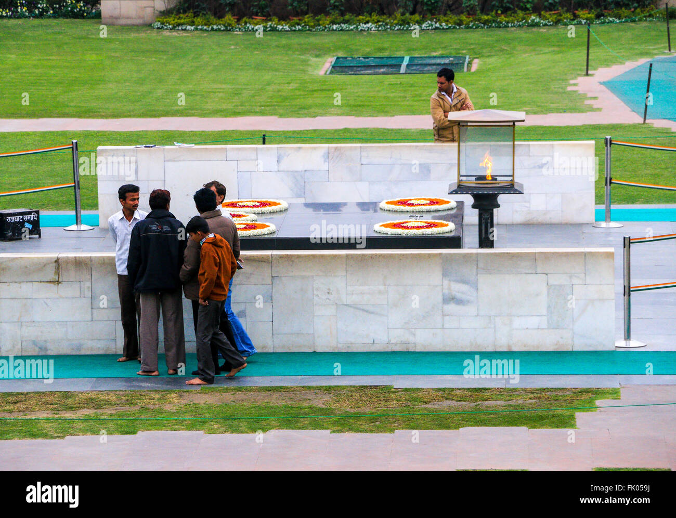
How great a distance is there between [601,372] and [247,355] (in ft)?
12.1

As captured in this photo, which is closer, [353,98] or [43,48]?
[353,98]

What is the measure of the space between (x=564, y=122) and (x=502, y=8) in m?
18.8

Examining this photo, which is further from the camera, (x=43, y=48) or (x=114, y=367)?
(x=43, y=48)

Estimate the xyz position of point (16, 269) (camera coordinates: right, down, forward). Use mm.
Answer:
(-3523, 114, 11125)

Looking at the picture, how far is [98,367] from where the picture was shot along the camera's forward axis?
10906mm

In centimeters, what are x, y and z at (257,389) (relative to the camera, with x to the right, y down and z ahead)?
(-80, 129, 999)

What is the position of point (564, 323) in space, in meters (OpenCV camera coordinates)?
(2.45, 0.70, 10.93)

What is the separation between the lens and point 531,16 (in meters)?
42.7

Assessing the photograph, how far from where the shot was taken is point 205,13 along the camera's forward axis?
148 ft

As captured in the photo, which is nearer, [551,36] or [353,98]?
[353,98]

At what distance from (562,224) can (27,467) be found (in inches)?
463

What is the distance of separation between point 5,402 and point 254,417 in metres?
2.52

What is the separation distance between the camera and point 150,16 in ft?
148

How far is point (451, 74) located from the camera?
1680cm

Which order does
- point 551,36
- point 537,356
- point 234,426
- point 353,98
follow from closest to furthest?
1. point 234,426
2. point 537,356
3. point 353,98
4. point 551,36

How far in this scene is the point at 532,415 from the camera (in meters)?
8.84

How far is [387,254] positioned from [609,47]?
29573 millimetres

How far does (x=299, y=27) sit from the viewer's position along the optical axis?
144 ft

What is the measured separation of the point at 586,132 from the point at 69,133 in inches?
511

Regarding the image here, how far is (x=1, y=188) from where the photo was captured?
2031 cm

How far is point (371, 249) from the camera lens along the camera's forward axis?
13.1m
